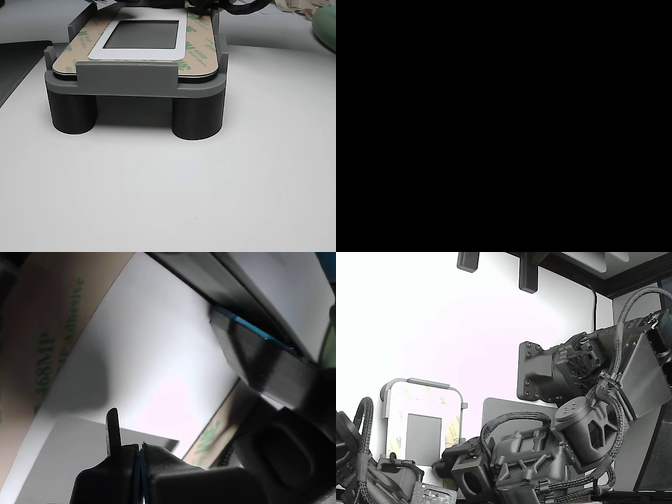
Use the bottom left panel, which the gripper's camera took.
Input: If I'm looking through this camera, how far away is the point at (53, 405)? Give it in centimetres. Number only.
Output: 12.5
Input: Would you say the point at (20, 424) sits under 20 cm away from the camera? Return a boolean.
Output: true
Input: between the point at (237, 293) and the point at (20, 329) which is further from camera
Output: point at (237, 293)
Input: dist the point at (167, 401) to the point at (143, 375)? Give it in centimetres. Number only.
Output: 2.3
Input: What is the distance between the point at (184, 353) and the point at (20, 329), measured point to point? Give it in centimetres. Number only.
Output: 7.7
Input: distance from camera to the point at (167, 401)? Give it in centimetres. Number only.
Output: 16.6
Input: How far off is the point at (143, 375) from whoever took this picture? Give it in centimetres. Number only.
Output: 14.8
